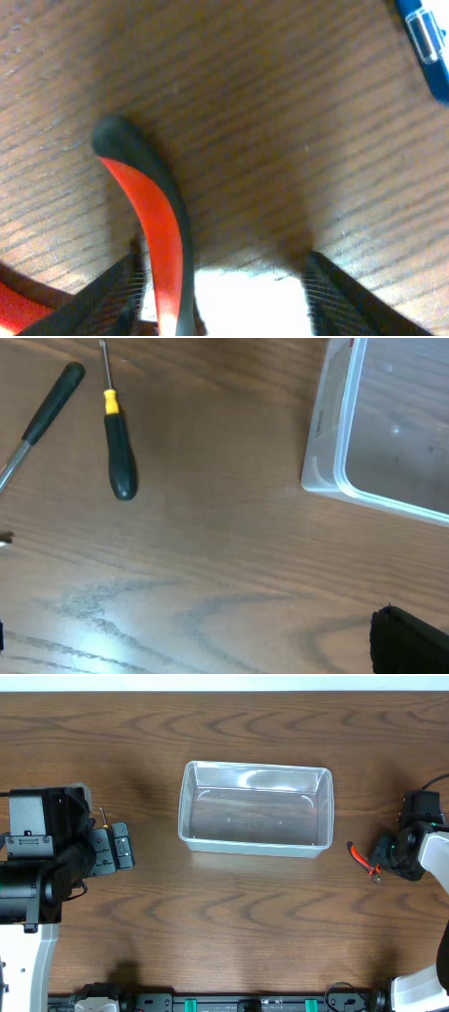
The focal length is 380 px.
What's the depth of the black-and-yellow screwdriver @ x=115, y=437 in this frame? -> 12.7 in.
Taking depth into account, what's the distance between the hammer @ x=3, y=471 and the black-and-yellow screwdriver @ x=115, y=437? -> 4.0 in.
Range to the point at x=369, y=444? -> 15.1 in.
the depth at the hammer @ x=3, y=471? -> 12.3 in.
At what distance from the camera does the point at x=190, y=543 appear? -> 13.6 in.
i need the depth for the point at x=108, y=555 -> 13.0 in.
